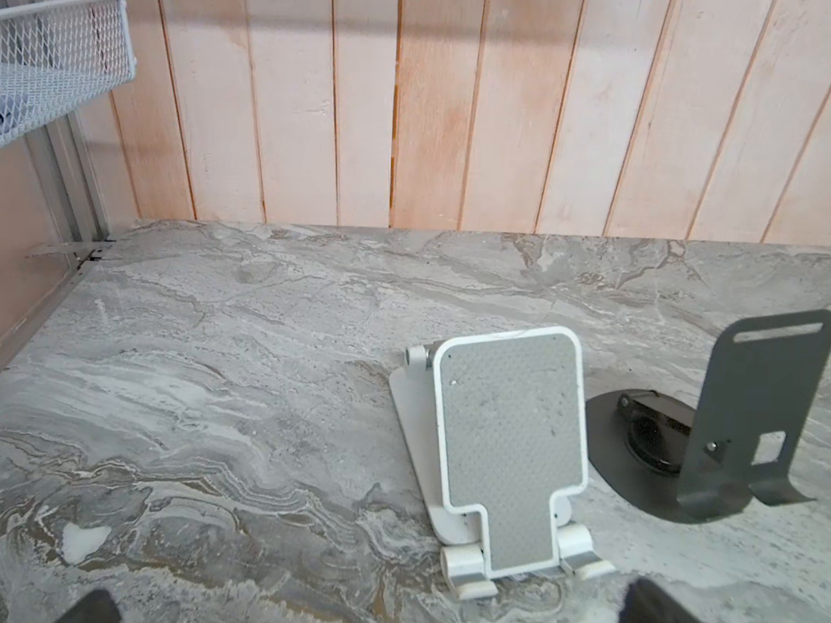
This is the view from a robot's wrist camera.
**How far should you strafe to line up with the white stand at 511,452?**
right by 6.2 centimetres

**how far left-right is the black stand at 758,413 relative to the hand**
right by 16.9 centimetres

**What is the depth gap between the gripper fingertips and the white stand at 511,452, along the approach direction only?**
roughly 10.6 centimetres

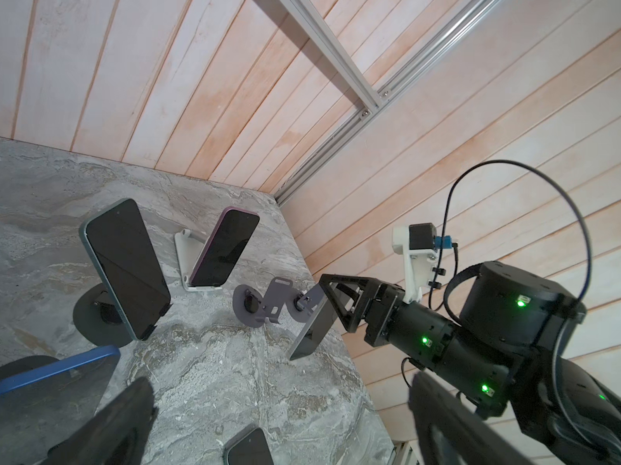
**How far should you strafe to line up with the blue-cased phone at 45,394?**
left by 14.7 centimetres

**how far left-right is the teal-edged phone at 125,266 relative to the hand**
left by 16.4 centimetres

**What is the depth gap between the gripper fingertips and the teal-edged phone at 125,266, along the approach direction only?**
roughly 18.1 centimetres

